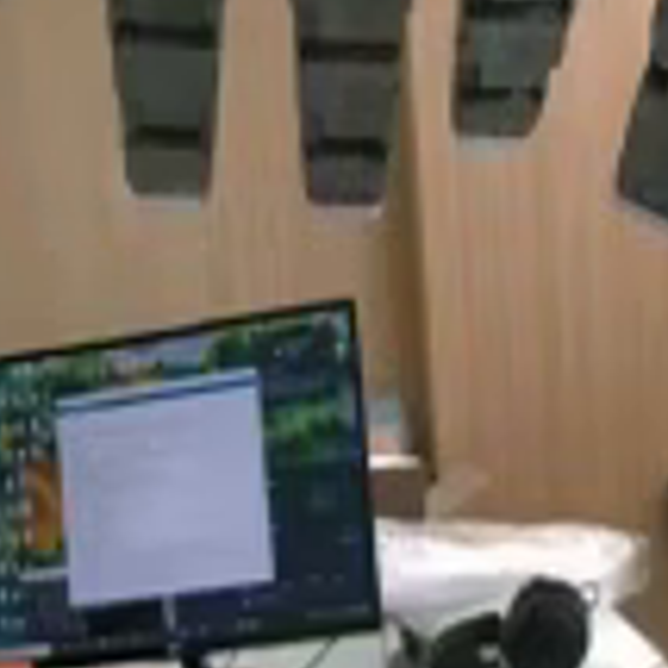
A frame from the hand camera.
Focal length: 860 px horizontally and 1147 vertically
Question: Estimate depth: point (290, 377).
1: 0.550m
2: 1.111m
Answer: 2: 1.111m

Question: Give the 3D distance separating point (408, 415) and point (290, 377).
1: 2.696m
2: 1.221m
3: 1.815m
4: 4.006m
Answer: 3: 1.815m

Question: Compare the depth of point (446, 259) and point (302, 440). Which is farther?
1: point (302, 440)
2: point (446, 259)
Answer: 2: point (446, 259)

